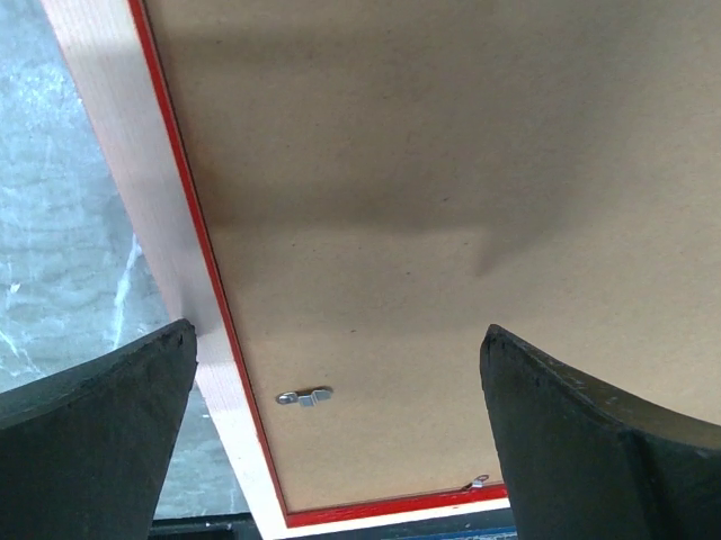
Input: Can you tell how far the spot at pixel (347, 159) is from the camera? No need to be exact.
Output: Somewhere near 0.13 m.
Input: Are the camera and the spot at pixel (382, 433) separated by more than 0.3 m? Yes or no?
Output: No.
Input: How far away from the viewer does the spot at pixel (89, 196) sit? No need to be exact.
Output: Somewhere near 0.14 m.
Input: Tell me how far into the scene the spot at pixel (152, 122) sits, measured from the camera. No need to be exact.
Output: Depth: 0.11 m.
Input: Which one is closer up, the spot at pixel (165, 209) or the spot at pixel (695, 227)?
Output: Pretty sure it's the spot at pixel (165, 209).
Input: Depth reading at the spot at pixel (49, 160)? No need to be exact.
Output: That's 0.13 m.
